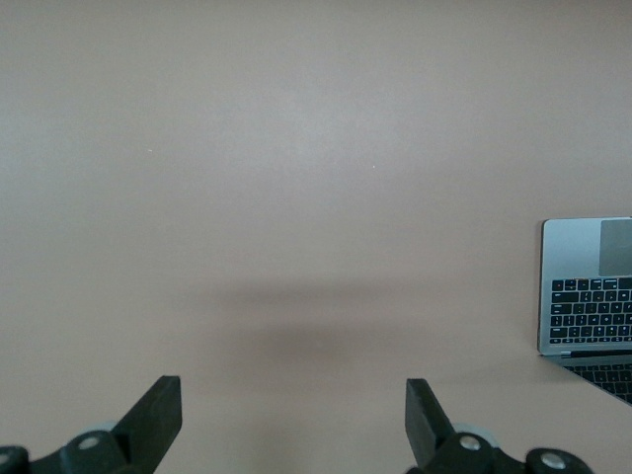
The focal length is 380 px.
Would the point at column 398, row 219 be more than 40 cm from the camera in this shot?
Yes.
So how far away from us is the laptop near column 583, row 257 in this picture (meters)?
Around 0.567 m.
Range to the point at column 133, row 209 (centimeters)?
Around 56.9 cm.
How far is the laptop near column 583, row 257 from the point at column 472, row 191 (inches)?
Around 7.7 in.
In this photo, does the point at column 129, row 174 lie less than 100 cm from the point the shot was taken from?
Yes.
